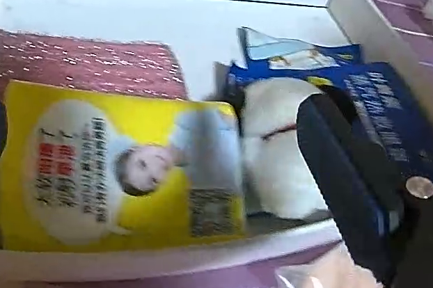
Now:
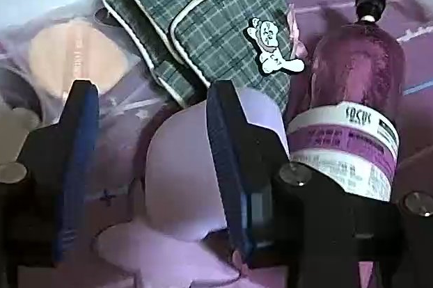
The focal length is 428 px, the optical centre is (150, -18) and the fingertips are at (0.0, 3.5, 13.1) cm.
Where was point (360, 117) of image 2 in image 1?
out of view
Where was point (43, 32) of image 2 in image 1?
[313, 268]
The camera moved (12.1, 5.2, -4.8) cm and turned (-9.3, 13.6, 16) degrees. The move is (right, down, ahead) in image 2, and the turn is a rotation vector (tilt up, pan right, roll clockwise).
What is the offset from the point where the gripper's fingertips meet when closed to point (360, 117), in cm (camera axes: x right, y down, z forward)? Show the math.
Same point in image 1: out of view, so can't triangulate
Estimated depth ≈ 15.6 cm
Right of the camera ≈ 8.7 cm
Down from the camera ≈ 5.6 cm
From the fingertips = (right, down, depth) − fingertips = (8.7, 5.6, 15.6) − (0.0, 3.5, 13.1) = (8.7, 2.1, 2.5) cm
Is that point where the fingertips would close? no
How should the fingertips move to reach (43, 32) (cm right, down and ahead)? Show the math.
Same point in image 1: (313, 268)
Lens distortion: too large to triangulate
Estimated depth ≈ 22.7 cm
Right of the camera = (x − centre x) × depth ÷ focal length = (43 − 150) × 22.7 ÷ 428 = -5.7 cm
Down from the camera = (y − centre y) × depth ÷ focal length = (32 − (-18)) × 22.7 ÷ 428 = 2.7 cm
From the fingertips = (right, down, depth) − fingertips = (-5.7, 2.7, 22.7) − (0.0, 3.5, 13.1) = (-5.7, -0.8, 9.6) cm
Is that point where the fingertips would close? no
